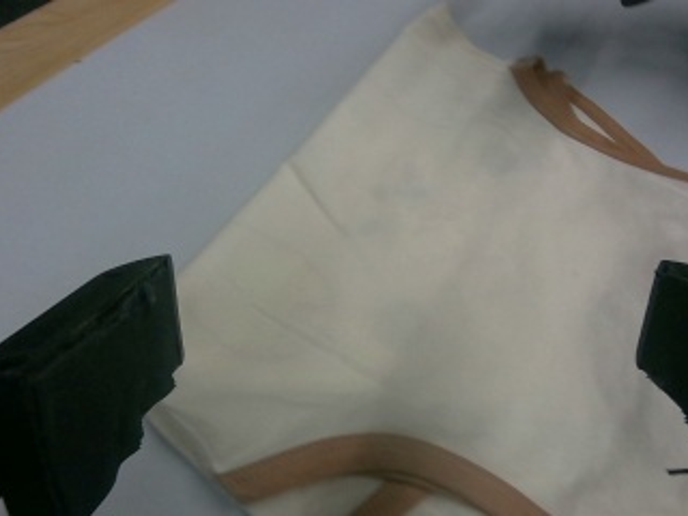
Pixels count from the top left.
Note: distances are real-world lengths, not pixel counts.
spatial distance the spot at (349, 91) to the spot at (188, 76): 94 mm
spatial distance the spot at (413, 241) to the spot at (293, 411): 93 mm
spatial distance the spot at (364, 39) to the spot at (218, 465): 262 mm
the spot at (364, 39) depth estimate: 303 mm
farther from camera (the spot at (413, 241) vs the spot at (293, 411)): the spot at (413, 241)
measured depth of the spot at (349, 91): 273 mm
